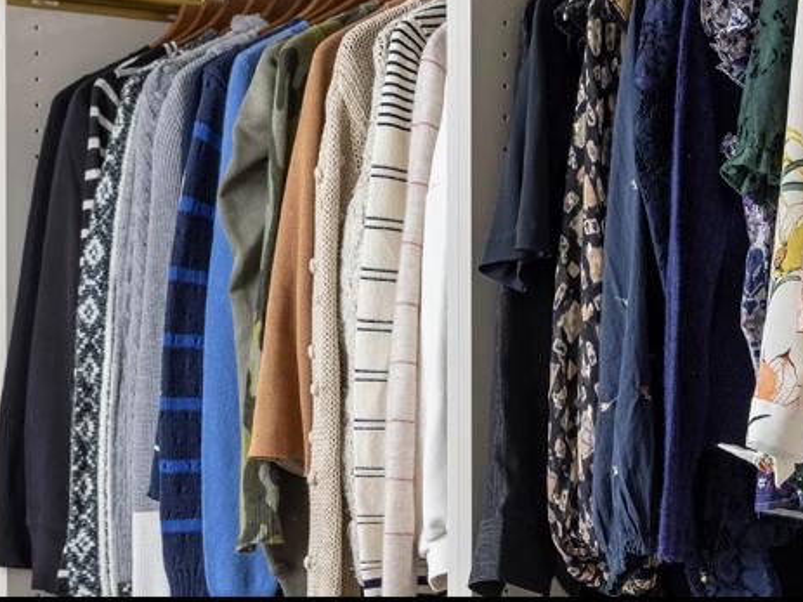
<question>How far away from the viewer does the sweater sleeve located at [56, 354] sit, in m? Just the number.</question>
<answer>3.279</answer>
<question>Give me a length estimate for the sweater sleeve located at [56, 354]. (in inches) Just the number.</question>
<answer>24.9</answer>
